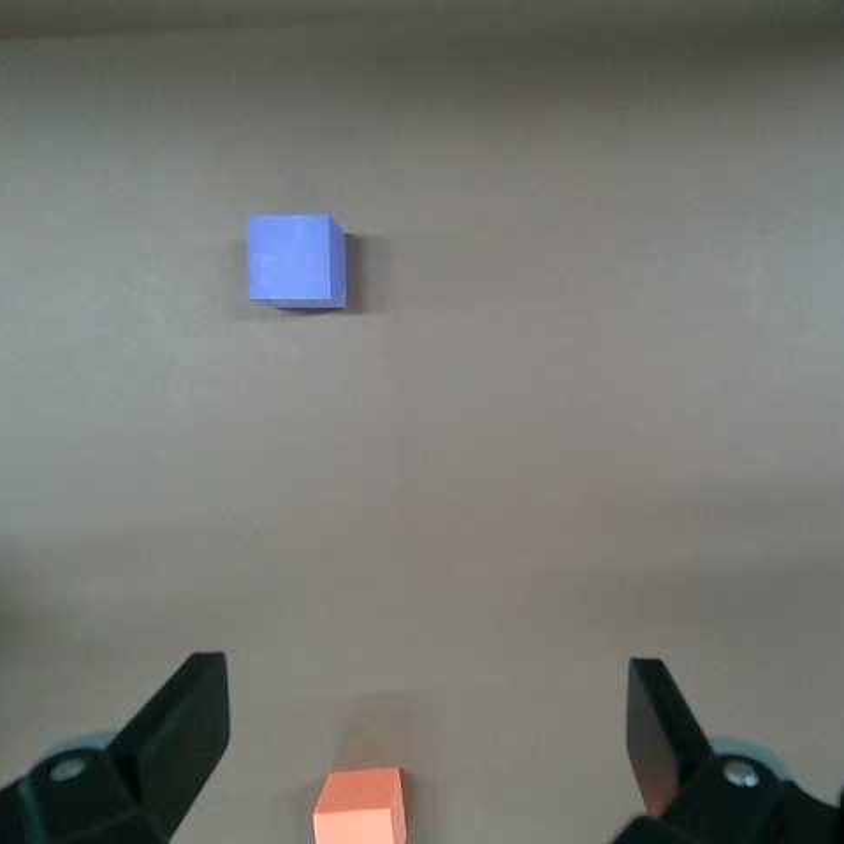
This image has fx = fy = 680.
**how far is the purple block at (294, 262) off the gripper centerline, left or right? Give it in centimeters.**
left 11.8 centimeters

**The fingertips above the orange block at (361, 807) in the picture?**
yes

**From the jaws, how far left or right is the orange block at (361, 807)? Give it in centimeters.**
left 7.7 centimeters

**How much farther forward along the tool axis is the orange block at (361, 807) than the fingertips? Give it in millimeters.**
around 330 millimeters

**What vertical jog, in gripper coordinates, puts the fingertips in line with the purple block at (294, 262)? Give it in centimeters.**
up 13.7 centimeters

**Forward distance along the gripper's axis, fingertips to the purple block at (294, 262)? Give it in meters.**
around 0.340 meters

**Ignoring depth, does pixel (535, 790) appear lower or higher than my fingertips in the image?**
lower

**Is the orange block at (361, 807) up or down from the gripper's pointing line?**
down

